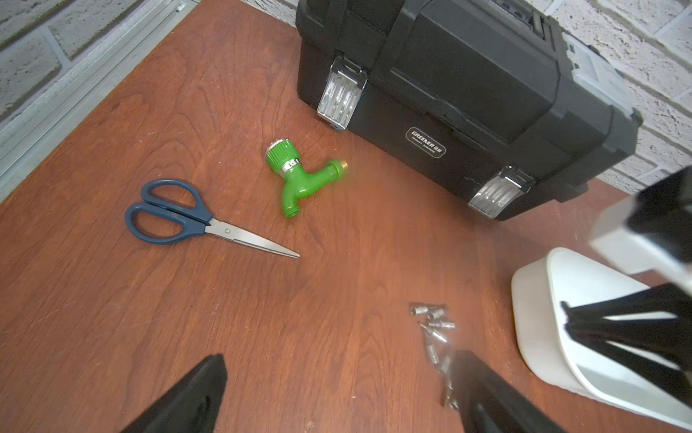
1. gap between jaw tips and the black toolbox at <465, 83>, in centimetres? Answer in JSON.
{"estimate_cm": 29.7}
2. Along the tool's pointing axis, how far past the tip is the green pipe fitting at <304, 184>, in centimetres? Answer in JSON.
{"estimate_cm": 21.4}
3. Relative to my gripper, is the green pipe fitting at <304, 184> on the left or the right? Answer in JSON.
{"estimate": "left"}
